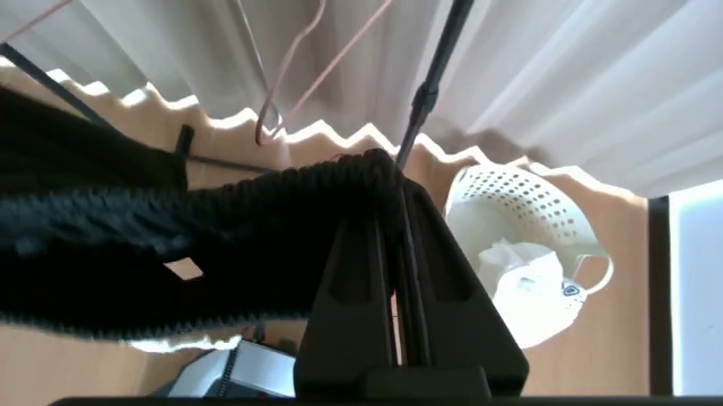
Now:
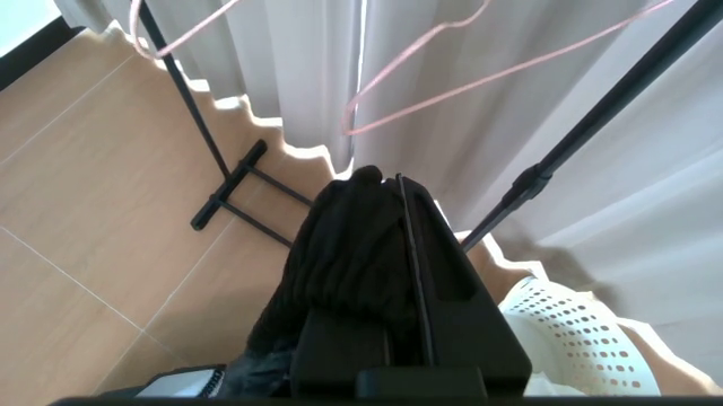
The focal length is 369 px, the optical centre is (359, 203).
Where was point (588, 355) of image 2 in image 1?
[532, 212]
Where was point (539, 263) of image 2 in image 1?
[476, 147]
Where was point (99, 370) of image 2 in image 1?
[131, 381]
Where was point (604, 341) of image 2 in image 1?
[541, 196]
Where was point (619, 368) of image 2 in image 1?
[556, 213]
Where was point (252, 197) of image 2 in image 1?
[200, 183]
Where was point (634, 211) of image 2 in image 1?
[532, 81]
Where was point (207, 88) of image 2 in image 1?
[105, 89]
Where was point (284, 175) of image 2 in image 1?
[220, 150]
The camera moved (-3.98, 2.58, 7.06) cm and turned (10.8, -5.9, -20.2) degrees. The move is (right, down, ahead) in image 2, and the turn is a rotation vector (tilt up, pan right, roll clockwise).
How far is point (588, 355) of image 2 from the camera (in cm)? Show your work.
Same point in image 1: (532, 212)
Lens distortion: small
Without the rotation = (532, 212) rotated by (-10.8, 5.9, 20.2) degrees = (560, 357)
Shift in x = 560 - 588 = -28 px
Pixels from centre = 560 - 359 = 201 px
Depth = (focal length * move right - pixels from centre * move ahead) / shift = (369 * (-3.98) - 201 * 7.06) / (-28) = (-1468.62 - 1419.06) / (-28) = -2887.68 / (-28) = 103.1 cm
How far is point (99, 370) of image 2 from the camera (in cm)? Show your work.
Same point in image 1: (131, 381)
Lens distortion: small
Without the rotation = (131, 381) rotated by (-10.8, 5.9, 20.2) degrees = (103, 369)
Shift in x = 103 - 99 = 4 px, too small to triangulate
Depth by eye ≈ 107.4 cm
